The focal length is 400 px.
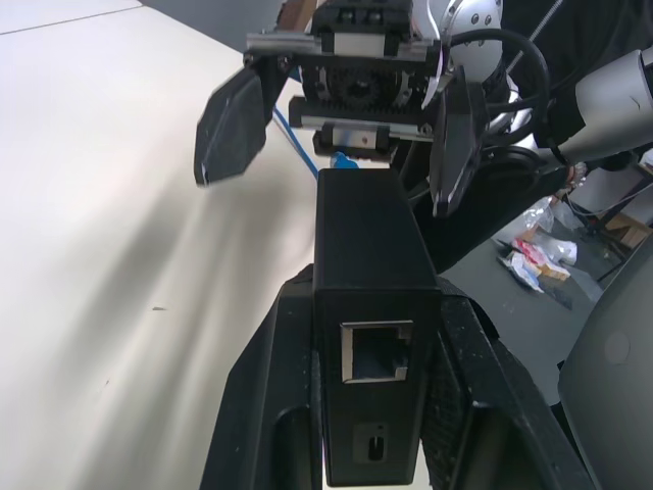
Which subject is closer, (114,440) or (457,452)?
(457,452)

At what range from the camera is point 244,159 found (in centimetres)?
14.2

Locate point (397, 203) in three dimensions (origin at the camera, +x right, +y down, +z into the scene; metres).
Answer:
(0.015, -0.010, 0.089)

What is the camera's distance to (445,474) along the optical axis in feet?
0.216

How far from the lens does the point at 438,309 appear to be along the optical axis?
2.59 inches

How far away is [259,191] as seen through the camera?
32.9cm

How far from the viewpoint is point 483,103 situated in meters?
0.136

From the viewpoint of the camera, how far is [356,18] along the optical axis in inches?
5.71

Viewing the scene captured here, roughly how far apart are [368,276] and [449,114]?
0.286 ft

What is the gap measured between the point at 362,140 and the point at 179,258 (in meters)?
0.133

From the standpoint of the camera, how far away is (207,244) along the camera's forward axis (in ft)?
0.847

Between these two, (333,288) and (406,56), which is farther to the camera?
(406,56)

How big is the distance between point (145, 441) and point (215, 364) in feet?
0.155

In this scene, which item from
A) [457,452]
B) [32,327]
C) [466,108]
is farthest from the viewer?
[32,327]

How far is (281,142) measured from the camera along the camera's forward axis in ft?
1.367

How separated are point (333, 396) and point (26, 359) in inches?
5.97

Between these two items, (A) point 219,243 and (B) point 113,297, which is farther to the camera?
(A) point 219,243

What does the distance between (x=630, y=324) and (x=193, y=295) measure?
0.902 feet

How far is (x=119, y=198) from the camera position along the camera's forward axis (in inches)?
9.88

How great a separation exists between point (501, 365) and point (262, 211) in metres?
0.264

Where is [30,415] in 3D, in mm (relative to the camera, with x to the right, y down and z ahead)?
(-110, 63, 147)

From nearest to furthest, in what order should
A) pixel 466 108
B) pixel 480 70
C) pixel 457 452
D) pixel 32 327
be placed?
pixel 457 452
pixel 466 108
pixel 32 327
pixel 480 70

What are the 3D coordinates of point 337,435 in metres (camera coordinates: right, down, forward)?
(0.002, 0.037, 0.078)
